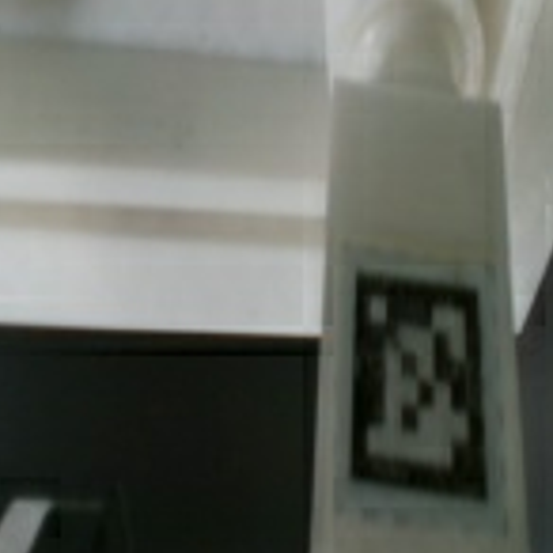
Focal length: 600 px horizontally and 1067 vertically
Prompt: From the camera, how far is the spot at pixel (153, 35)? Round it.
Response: 15 cm

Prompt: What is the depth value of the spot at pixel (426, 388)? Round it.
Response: 9 cm

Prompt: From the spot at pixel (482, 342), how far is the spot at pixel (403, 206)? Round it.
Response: 2 cm

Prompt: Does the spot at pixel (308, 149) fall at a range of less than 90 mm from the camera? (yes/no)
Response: no

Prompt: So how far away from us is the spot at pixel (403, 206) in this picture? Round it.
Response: 10 cm

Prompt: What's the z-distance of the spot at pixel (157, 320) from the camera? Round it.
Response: 16 cm

